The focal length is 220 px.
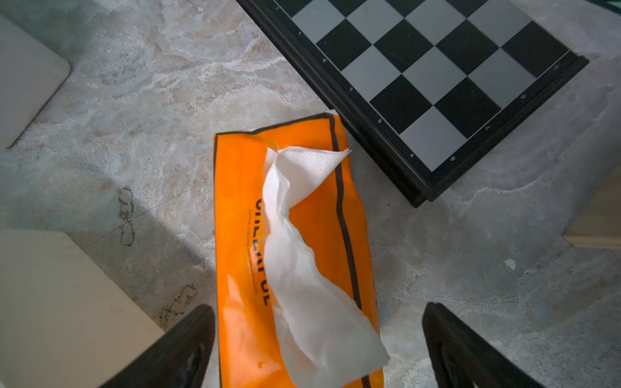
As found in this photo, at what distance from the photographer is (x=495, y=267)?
180 mm

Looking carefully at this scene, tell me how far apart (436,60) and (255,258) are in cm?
19.1

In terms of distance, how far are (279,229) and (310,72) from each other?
143 millimetres

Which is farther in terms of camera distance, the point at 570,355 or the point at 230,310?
the point at 570,355

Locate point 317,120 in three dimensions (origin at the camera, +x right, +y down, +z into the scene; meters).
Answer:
(0.001, -0.046, 0.149)

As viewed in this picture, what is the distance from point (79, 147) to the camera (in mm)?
241

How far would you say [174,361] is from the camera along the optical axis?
7.5cm

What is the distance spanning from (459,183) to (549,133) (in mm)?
89

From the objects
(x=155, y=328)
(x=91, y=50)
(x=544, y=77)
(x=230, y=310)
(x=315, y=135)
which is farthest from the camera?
(x=91, y=50)

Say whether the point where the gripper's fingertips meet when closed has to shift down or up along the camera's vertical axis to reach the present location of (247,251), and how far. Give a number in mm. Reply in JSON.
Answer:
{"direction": "up", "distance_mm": 21}

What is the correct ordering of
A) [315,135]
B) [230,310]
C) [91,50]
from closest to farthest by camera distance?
[230,310], [315,135], [91,50]

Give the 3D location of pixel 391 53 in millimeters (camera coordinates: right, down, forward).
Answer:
(61, -104, 177)

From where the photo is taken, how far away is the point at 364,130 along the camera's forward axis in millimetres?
178

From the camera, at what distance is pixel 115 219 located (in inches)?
8.80

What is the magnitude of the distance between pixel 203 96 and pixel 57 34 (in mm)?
217

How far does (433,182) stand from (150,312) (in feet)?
0.889

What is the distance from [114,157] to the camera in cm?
23.4

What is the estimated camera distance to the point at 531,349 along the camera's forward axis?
169 mm

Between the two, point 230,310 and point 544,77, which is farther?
point 544,77

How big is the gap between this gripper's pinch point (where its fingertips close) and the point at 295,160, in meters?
0.076

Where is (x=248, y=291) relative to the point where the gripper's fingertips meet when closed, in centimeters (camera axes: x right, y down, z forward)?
(-3.5, -0.3, 1.7)

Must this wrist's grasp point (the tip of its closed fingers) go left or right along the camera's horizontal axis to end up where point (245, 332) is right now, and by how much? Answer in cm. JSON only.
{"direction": "left", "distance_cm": 3.5}

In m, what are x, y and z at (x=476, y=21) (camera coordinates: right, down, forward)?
(0.129, -0.127, 0.174)

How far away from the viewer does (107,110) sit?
0.801 feet

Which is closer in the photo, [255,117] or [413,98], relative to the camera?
[413,98]

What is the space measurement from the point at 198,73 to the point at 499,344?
0.366 m

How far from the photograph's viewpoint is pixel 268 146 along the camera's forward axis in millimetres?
140
